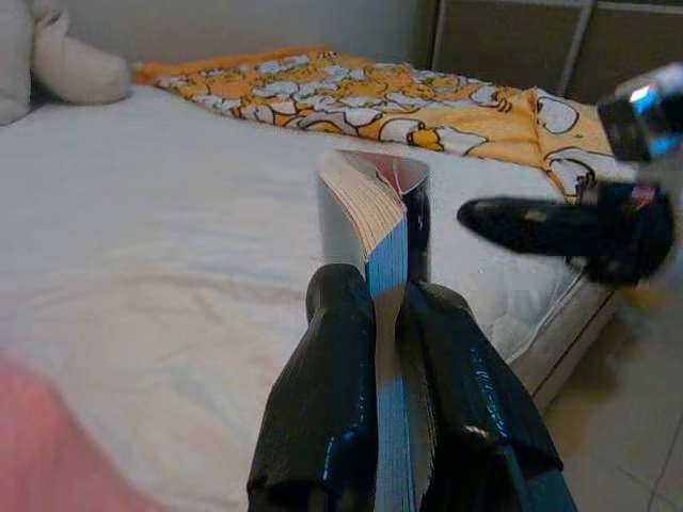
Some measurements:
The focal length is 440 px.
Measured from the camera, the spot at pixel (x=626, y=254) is 22 cm away.
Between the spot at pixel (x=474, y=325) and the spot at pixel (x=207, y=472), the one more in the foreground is the spot at pixel (x=474, y=325).
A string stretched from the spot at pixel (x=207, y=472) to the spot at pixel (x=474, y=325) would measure 32 cm.
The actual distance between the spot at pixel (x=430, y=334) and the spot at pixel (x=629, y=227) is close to 19 cm.
